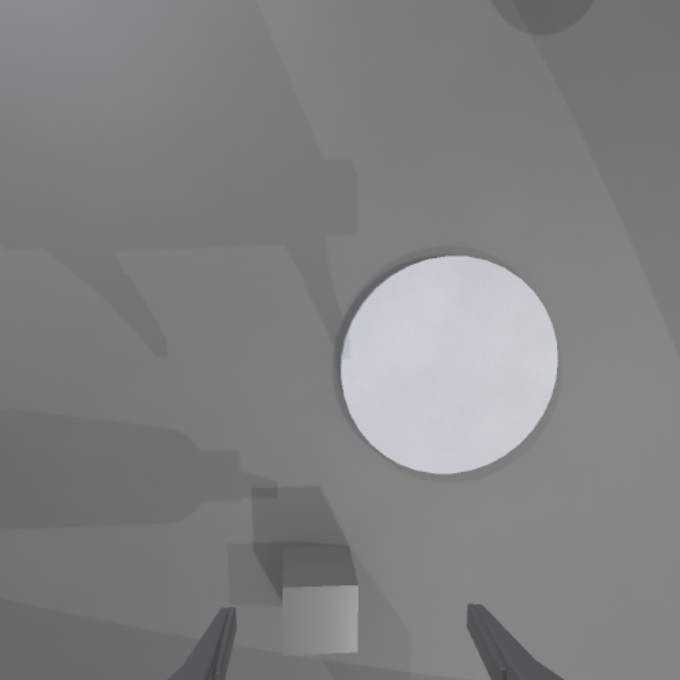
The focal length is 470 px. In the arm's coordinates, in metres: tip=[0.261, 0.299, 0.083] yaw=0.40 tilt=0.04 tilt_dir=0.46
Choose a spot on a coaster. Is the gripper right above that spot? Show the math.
Coaster: at (449, 364)
Where the gripper would land: (331, 507)
Error right in the picture ≈ 0.046 m
Error up in the picture ≈ 0.061 m
Picture right, in the arm's axes = (cos(yaw), sin(yaw)) = (cos(0.40), sin(0.40)) = (0.921, 0.389)
Picture up, in the arm's axes = (-sin(yaw), cos(yaw)) = (-0.389, 0.921)
Move = error right × picture right + error up × picture up = 0.046 × (0.921, 0.389) + 0.061 × (-0.389, 0.921) = (0.019, 0.074) m
Target = tip + move = (0.261, 0.299) + (0.019, 0.074) = (0.280, 0.373) m
Length of the move = √(0.019² + 0.074²) = 0.076 m
Lined up (within 0.02 m)? 0.076 ≥ 0.02, so no
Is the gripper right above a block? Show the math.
Block: at (319, 600)
Where the gripper would land: (331, 507)
Error right in the picture ≈ -0.007 m
Error up in the picture ≈ -0.023 m
Picture right, in the arm's axes = (cos(yaw), sin(yaw)) = (cos(0.40), sin(0.40)) = (0.921, 0.389)
Picture up, in the arm's axes = (-sin(yaw), cos(yaw)) = (-0.389, 0.921)
Move = error right × picture right + error up × picture up = -0.007 × (0.921, 0.389) + (-0.023) × (-0.389, 0.921) = (0.002, -0.024) m
Target = tip + move = (0.261, 0.299) + (0.002, -0.024) = (0.263, 0.275) m
Length of the move = √(0.002² + (-0.024)²) = 0.024 m
Lined up (within 0.02 m)? 0.024 ≥ 0.02, so no
